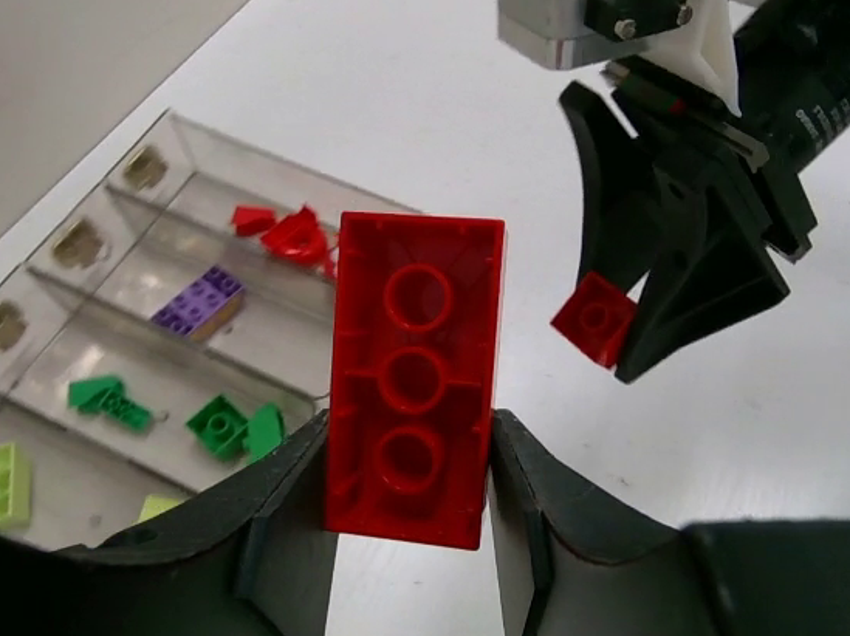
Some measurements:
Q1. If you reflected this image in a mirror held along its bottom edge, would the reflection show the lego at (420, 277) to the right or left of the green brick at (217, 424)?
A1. right

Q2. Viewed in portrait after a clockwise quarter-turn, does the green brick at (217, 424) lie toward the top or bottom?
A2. top

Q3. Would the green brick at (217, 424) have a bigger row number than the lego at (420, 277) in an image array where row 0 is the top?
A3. yes

